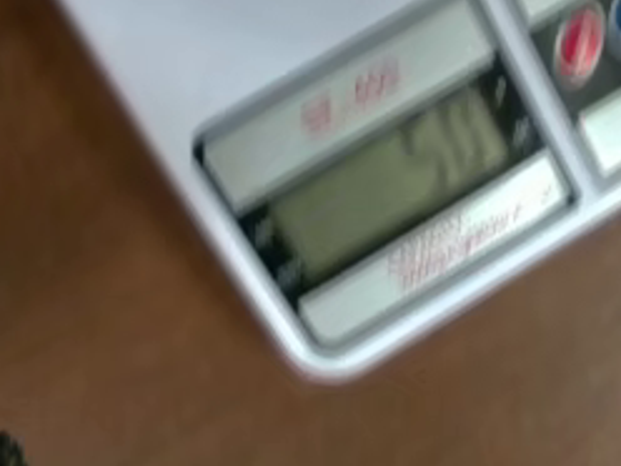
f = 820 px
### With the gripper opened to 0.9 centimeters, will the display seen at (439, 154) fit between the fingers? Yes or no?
No

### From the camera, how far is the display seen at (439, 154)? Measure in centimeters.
17.6 centimeters

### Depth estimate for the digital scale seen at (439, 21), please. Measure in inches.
6.7 inches

